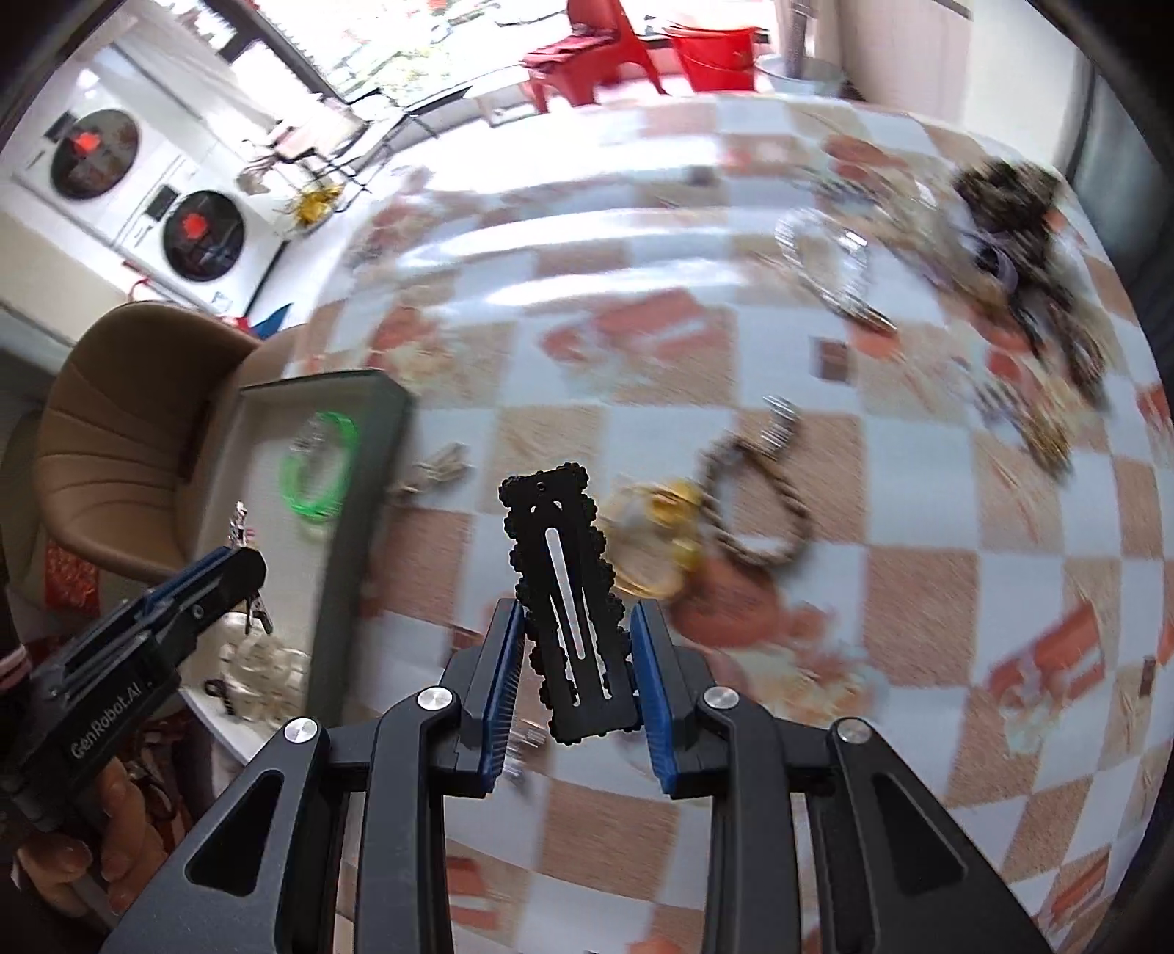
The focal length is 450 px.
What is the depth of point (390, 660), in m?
0.236
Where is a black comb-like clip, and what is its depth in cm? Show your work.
Position in the image: (580, 654)
Edge pixels: (542, 471), (597, 734)
Apparent size = sqrt((597 - 542)^2 + (734 - 471)^2) = 269 px
True size ≈ 7.5 cm
Depth = focal length * true size / apparent size = 450 * 7.5 / 269 = 12.5 cm
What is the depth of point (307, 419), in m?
0.314
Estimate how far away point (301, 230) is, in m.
1.717
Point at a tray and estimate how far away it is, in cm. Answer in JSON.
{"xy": [332, 551], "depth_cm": 23.0}
